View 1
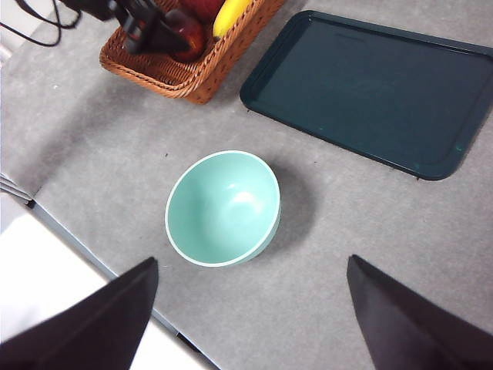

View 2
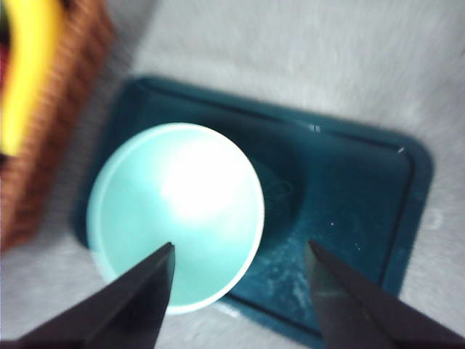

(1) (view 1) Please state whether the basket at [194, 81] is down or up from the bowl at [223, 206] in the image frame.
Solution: up
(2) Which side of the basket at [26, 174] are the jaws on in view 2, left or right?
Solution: right
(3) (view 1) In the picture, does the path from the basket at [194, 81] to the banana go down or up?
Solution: up
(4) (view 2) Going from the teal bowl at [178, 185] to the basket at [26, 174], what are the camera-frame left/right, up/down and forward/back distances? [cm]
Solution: 12.0 centimeters to the left, 0.9 centimeters up and 0.8 centimeters back
